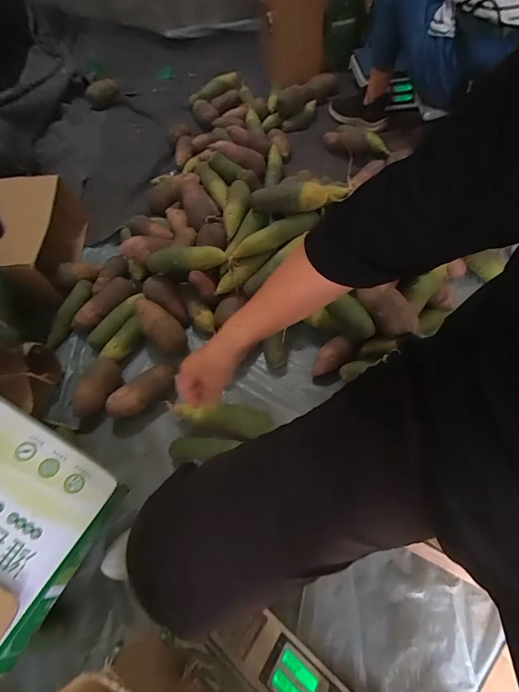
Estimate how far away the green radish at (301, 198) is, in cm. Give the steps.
Edges: (251, 195), (350, 193)
Real size: about 22.9 cm
Size in pixels = sqrt((350 - 251)^2 + (195 - 193)^2) = 99 px
Focal length: about 330 px
Depth = focal length * real size / size in pixels = 330 * 22.9 / 99 = 76.3 cm
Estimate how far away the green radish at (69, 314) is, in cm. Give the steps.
Edges: (87, 280), (49, 348)
Real size: about 19.7 cm
Size in pixels = sqrt((87 - 49)^2 + (348 - 280)^2) = 78 px
Depth = focal length * real size / size in pixels = 330 * 19.7 / 78 = 83.3 cm
